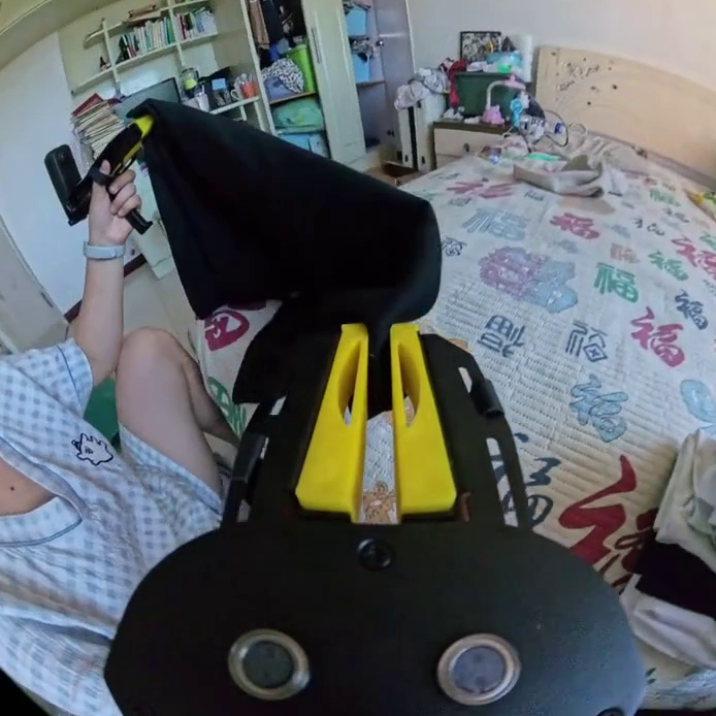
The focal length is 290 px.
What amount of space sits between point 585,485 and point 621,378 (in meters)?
0.164

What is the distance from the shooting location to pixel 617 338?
12.81 inches

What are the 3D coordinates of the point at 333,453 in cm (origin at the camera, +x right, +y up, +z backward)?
(-0.6, -2.4, -7.2)

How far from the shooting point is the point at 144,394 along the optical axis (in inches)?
18.60

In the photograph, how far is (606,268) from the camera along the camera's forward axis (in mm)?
414

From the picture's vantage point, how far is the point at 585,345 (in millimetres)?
335

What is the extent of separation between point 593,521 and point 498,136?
1835 mm

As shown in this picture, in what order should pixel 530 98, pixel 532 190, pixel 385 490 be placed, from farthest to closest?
1. pixel 530 98
2. pixel 532 190
3. pixel 385 490

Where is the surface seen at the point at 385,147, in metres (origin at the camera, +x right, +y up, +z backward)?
(0.233, 2.030, -2.346)

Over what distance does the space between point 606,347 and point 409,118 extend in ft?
6.883

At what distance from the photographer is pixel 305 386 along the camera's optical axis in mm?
89

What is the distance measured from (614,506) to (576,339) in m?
0.234

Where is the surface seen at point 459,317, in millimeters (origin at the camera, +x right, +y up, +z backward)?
(154, 61, -421)

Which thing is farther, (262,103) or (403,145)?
(403,145)

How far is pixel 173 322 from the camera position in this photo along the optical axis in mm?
1416

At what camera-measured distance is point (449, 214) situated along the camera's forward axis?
634 mm

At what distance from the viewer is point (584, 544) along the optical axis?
0.662ft

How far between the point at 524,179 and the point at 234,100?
201.3 centimetres

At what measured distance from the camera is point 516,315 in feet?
1.308

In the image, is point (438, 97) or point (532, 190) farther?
point (438, 97)

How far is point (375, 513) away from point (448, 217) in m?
0.635

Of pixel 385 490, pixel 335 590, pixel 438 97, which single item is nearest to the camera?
pixel 335 590

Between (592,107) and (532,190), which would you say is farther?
(592,107)
